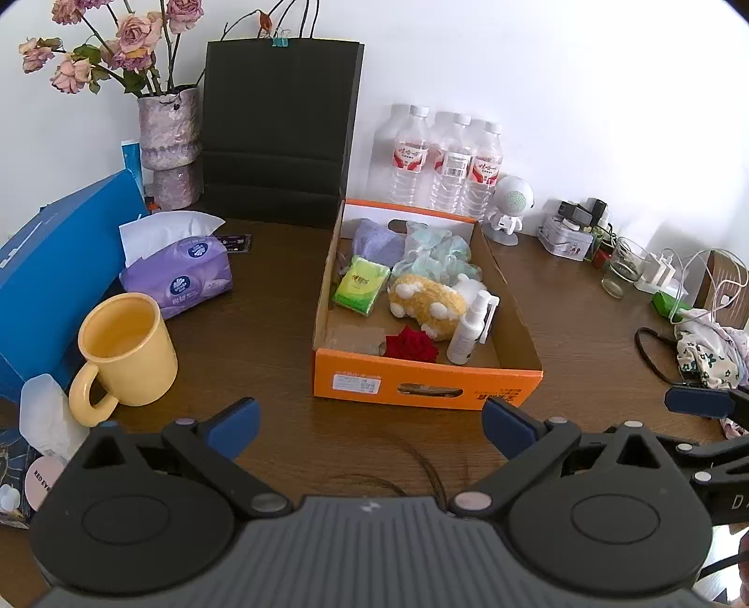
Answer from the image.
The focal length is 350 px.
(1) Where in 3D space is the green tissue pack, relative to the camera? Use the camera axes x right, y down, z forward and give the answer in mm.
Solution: [-13, -38, 437]
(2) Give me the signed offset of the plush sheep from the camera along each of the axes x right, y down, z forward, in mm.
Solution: [67, -15, 409]
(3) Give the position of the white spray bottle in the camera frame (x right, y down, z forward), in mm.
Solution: [105, 16, 372]
